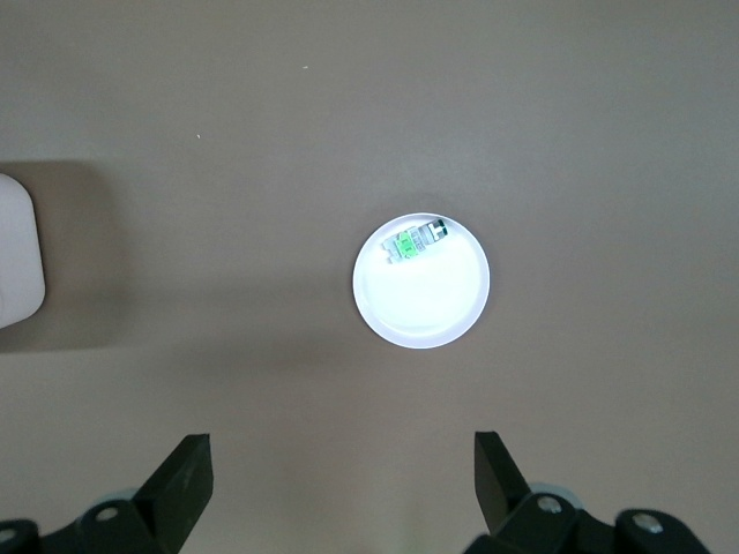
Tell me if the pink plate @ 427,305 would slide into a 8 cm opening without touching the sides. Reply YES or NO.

NO

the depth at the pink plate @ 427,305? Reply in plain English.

I'd say 61.9 cm.

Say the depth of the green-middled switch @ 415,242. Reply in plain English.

Somewhere near 58.2 cm.

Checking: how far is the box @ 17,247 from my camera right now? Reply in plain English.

Its depth is about 55.1 cm.

